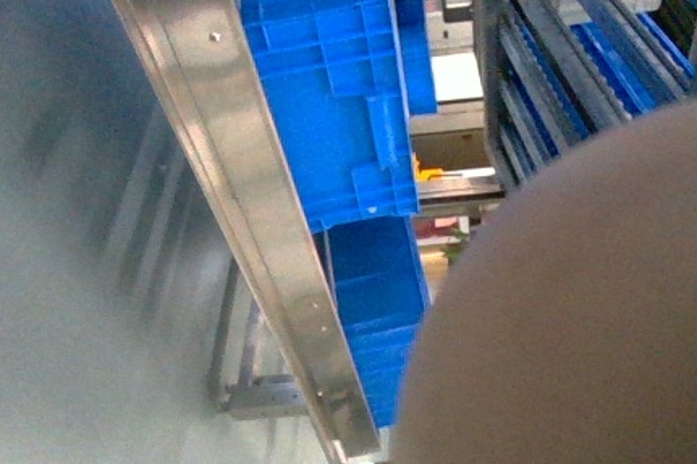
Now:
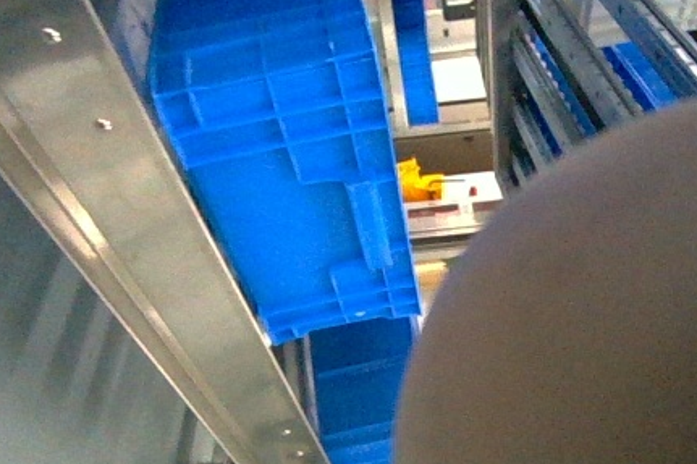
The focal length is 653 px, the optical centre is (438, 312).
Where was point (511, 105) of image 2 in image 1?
[498, 80]
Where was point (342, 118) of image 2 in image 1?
[364, 47]
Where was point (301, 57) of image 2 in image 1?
[338, 2]
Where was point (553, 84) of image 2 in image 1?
[533, 59]
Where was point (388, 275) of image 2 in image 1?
[395, 177]
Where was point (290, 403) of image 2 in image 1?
[319, 275]
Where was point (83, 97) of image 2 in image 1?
[204, 18]
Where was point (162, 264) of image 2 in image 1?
[239, 145]
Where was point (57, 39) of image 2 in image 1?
out of view
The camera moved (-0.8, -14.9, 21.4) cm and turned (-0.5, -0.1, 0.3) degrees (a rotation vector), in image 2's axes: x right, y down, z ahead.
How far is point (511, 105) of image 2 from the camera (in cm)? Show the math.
Match in image 1: (498, 80)
Lens distortion: small
Without the rotation = (498, 80) rotated by (0.5, 0.1, -0.3) degrees = (498, 73)
Parallax in y = 73 - 105 = -32 px
Pixels from centre = 73 - 312 = -239 px
Depth = (focal length * move down - pixels from centre * move ahead) / parallax = (653 * (-14.9) - (-239) * 21.4) / (-32) = (-9729.7 - (-5114.6)) / (-32) = -4615.1 / (-32) = 144.2 cm
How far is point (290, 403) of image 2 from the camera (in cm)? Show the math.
Match in image 1: (319, 275)
Lens distortion: small
Without the rotation = (319, 275) rotated by (0.5, 0.1, -0.3) degrees = (320, 270)
Parallax in y = 270 - 403 = -133 px
Pixels from centre = 270 - 312 = -42 px
Depth = (focal length * move down - pixels from centre * move ahead) / parallax = (653 * (-14.9) - (-42) * 21.4) / (-133) = (-9729.7 - (-898.8)) / (-133) = -8830.9 / (-133) = 66.4 cm
